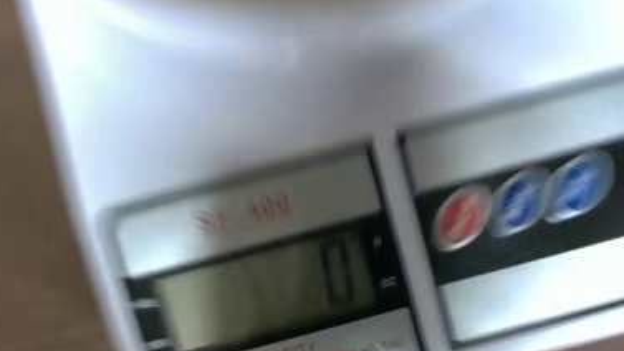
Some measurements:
the blue TARE button at (581, 181) broader than 30 millimeters
no
How long is the blue TARE button at (581, 181), measured along its longest visible side?
approximately 19 millimeters
